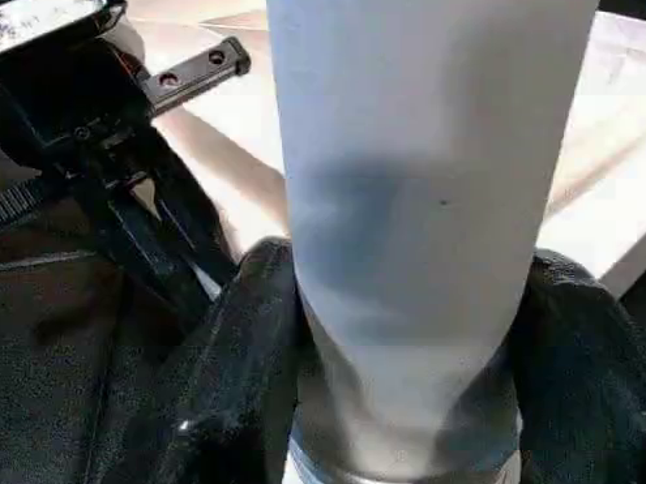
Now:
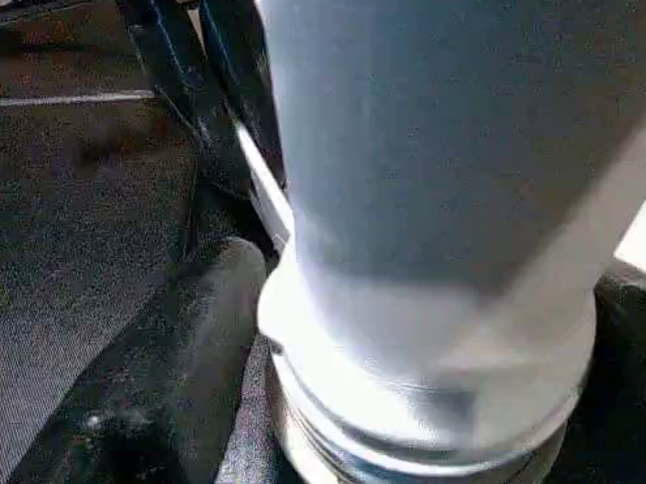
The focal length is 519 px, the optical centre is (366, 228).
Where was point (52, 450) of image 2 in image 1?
on the gripper
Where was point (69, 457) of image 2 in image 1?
on the gripper
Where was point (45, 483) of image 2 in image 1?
on the gripper
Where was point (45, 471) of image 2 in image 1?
on the gripper
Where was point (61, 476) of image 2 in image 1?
on the gripper
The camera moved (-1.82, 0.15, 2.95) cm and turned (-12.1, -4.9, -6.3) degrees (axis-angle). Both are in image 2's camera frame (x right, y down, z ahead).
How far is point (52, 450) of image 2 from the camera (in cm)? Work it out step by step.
In image 1: it moves with the camera, so can't triangulate
Estimated depth: about 5.5 cm
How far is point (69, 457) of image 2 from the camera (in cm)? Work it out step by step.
In image 1: it moves with the camera, so can't triangulate
Estimated depth: about 5.5 cm
